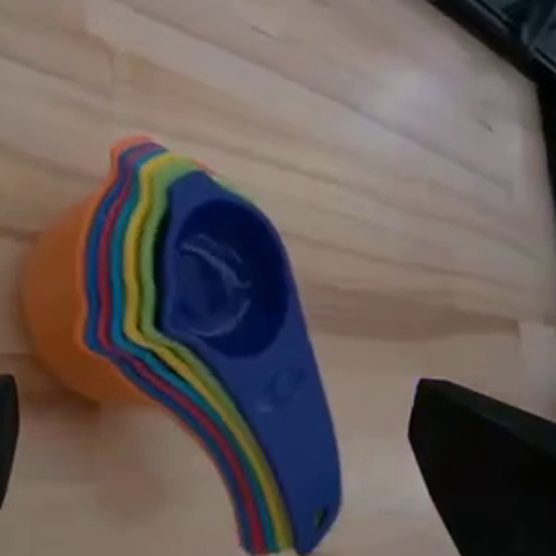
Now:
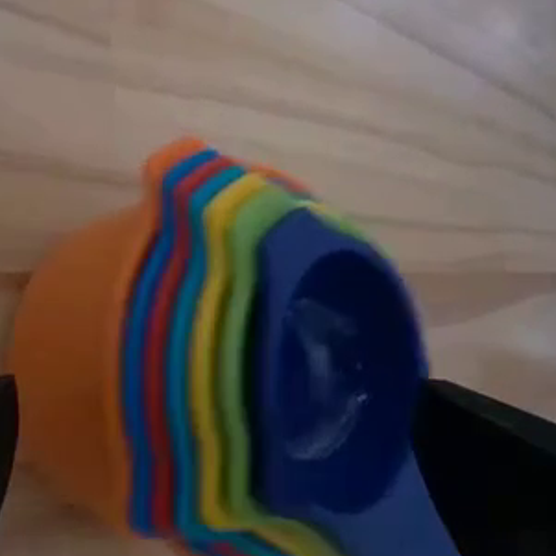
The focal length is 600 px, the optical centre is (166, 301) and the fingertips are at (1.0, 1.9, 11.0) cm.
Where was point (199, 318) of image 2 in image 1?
[130, 226]
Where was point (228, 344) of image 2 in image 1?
[145, 239]
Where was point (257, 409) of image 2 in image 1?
[161, 277]
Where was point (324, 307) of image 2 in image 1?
[222, 243]
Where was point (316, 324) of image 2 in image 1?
[220, 253]
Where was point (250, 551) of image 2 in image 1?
[157, 369]
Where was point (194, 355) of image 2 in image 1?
[126, 245]
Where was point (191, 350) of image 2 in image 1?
[124, 242]
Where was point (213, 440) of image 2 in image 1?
[134, 292]
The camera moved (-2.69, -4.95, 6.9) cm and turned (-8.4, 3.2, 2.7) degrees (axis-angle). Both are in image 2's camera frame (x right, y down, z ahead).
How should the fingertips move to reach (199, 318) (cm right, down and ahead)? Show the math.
Same point in image 1: (130, 226)
Lens distortion: small
Without the rotation = (130, 226) rotated by (8.4, -3.2, -2.7) degrees = (89, 136)
Shift in y = 136 - 318 = -182 px
Pixels from centre = 136 - 301 = -165 px
Depth = (focal length * move down - pixels from centre * move ahead) / shift = (600 * (-4.95) - (-165) * 6.9) / (-182) = (-2970 - (-1138.5)) / (-182) = -1831.5 / (-182) = 10.1 cm
Right of the camera = (x - centre x) * depth / focal length = (199 - 166) * 10.1 / 600 = 0.6 cm
Down from the camera = (y - centre y) * depth / focal length = (318 - 301) * 10.1 / 600 = 0.3 cm
From the fingertips = (right, down, depth) - fingertips = (0.6, 0.3, 10.1) - (1.0, 1.9, 11.0) = (-0.4, -1.6, -0.9) cm
Between the fingers? no
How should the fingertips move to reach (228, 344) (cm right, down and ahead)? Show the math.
Same point in image 1: (145, 239)
Lens distortion: small
Without the rotation = (145, 239) rotated by (8.4, -3.2, -2.7) degrees = (105, 150)
Shift in y = 150 - 344 = -194 px
Pixels from centre = 150 - 301 = -151 px
Depth = (focal length * move down - pixels from centre * move ahead) / shift = (600 * (-4.95) - (-151) * 6.9) / (-194) = (-2970 - (-1041.9)) / (-194) = -1928.1 / (-194) = 9.9 cm
Right of the camera = (x - centre x) * depth / focal length = (228 - 166) * 9.9 / 600 = 1.0 cm
Down from the camera = (y - centre y) * depth / focal length = (344 - 301) * 9.9 / 600 = 0.7 cm
From the fingertips = (right, down, depth) - fingertips = (1.0, 0.7, 9.9) - (1.0, 1.9, 11.0) = (0.0, -1.2, -1.1) cm
Between the fingers? maybe
